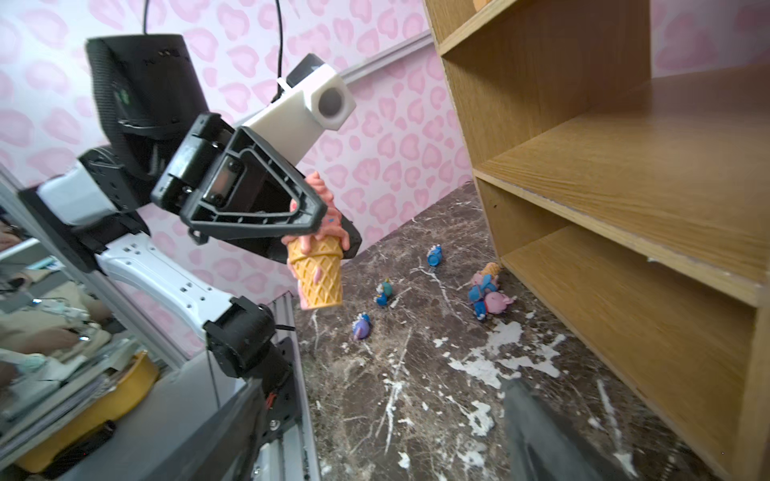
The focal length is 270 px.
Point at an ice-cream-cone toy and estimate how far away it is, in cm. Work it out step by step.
Position in the image: (317, 249)
Opposite edges: (287, 248), (347, 233)
Apparent span = √((347 − 287)² + (248 − 233)²) = 62 px
Real span ≈ 3.5 cm
Depth = focal length × real span / apparent span = 270 × 3.5 / 62 = 15.2 cm
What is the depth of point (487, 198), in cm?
40.7
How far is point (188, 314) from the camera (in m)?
0.378
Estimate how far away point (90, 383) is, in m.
0.551
